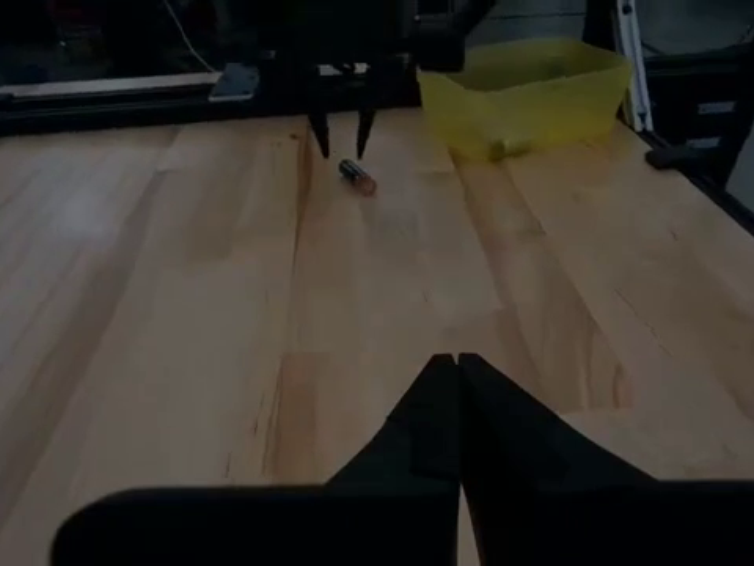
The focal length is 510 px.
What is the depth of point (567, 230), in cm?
37.7
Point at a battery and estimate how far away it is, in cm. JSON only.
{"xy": [357, 178], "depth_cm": 42.8}
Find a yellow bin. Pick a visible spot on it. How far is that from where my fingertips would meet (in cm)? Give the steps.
Where the fingertips would meet: pixel (459, 377), depth ≈ 11.0 cm
Yellow bin: pixel (531, 96), depth ≈ 43.8 cm
Forward = object depth - fingertip depth = 43.8 - 11.0 = 32.8 cm
Right of the fingertips ≈ 9.3 cm
Down from the fingertips ≈ -18.4 cm
Straight-line distance = √(forward² + right² + down²) = √(32.8² + 9.3² + (-18.4)²) = 38.7 cm
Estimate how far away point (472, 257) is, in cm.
35.3
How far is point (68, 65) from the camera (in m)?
3.150
